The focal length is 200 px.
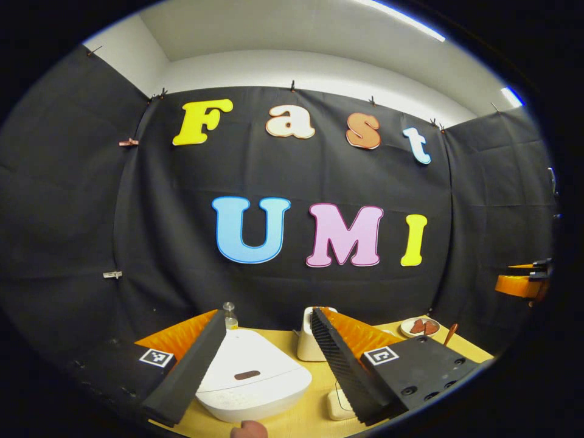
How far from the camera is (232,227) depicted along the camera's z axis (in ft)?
2.56

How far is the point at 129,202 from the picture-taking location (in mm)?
681

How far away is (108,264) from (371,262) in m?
1.24

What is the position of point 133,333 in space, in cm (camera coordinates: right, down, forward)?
(-80.6, 70.3, 59.5)

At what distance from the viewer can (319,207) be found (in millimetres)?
832

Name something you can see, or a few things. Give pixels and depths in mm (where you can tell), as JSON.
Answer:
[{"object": "white toaster", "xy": [306, 344], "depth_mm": 488}, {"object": "bench", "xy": [311, 404]}, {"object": "white rice cooker", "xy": [250, 383]}, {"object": "small bottle", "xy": [229, 314]}]

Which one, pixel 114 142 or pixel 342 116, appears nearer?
pixel 114 142

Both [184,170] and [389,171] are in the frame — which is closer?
[184,170]

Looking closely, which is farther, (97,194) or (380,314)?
(380,314)

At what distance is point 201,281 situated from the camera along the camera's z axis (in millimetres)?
736

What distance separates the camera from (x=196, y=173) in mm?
766

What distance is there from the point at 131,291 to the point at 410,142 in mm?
1749

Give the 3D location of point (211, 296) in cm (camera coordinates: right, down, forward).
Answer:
(-34.3, 39.1, 73.9)

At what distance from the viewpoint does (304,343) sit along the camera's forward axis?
49.4cm

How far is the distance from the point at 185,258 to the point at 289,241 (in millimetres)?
460

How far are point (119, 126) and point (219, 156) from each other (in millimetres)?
594

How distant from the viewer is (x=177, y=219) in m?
0.74

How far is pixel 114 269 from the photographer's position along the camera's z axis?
60.0cm
